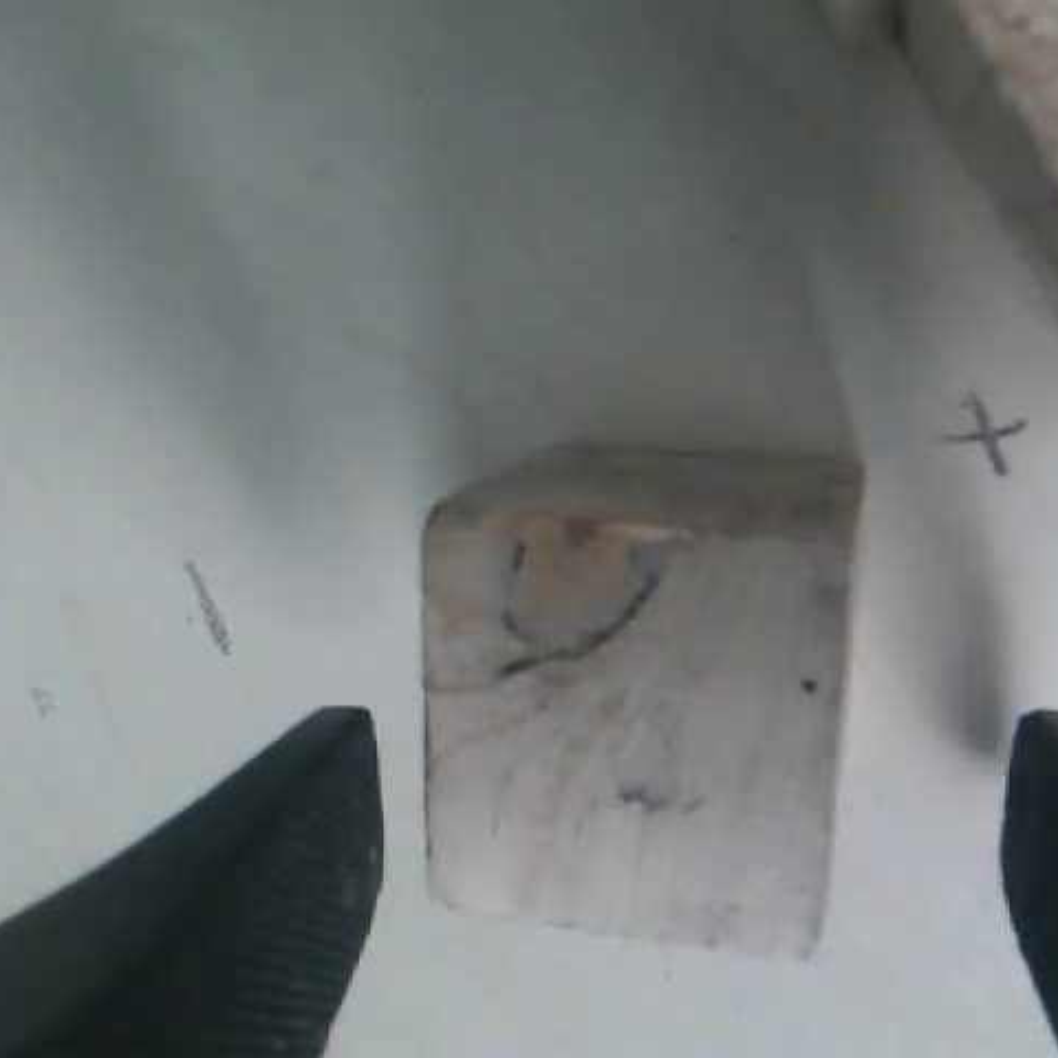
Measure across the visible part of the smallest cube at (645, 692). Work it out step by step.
True span ~ 3.9 cm
Edge pixels: (424, 673), (839, 709)
Span in pixels = sqrt((839 - 424)**2 + (709 - 673)**2) = 417 px
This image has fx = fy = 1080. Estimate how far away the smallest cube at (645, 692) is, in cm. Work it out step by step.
Depth = focal length * true span / span in pixels = 1080 * 3.9 / 417 = 10.1 cm
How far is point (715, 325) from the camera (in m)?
0.13
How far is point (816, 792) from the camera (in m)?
0.10
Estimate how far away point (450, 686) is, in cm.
10.2
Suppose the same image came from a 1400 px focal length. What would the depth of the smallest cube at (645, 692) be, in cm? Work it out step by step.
Depth = focal length * true span / span in pixels = 1400 * 3.9 / 417 = 13.1 cm
